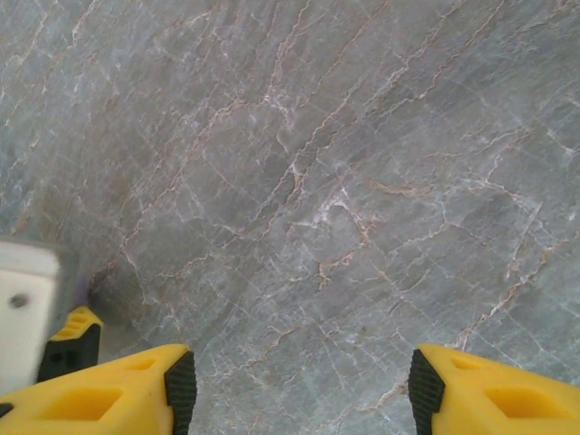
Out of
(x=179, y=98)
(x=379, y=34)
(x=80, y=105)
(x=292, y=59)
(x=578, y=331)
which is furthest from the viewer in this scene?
(x=80, y=105)

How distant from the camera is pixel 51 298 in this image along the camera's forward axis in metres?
0.158

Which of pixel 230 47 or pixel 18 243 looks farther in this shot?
pixel 230 47

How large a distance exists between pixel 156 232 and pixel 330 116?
0.139 metres

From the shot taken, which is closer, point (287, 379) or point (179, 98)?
point (287, 379)

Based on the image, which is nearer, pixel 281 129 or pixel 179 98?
pixel 281 129

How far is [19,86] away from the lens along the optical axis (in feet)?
1.074

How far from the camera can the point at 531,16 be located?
0.167 metres

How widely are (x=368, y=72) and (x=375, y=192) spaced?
2.43 inches

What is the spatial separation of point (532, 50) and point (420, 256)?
10.4cm

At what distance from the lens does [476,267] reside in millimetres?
176

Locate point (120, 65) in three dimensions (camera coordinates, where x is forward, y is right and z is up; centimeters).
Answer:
(27.6, -12.0, 10.8)

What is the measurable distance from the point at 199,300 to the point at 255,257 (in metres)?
0.050

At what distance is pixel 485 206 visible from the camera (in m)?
0.175

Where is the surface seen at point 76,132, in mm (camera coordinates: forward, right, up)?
(296, -161, 64)

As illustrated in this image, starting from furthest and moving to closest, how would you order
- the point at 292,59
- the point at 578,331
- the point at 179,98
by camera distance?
the point at 179,98 → the point at 292,59 → the point at 578,331

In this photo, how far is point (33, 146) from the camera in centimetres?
31.9

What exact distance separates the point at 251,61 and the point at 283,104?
35 mm

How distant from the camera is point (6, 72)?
335 mm

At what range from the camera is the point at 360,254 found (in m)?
0.200

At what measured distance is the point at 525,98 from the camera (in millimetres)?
168

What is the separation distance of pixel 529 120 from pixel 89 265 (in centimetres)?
29.1

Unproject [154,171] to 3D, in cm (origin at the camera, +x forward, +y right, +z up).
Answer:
(26.2, -9.0, 3.1)
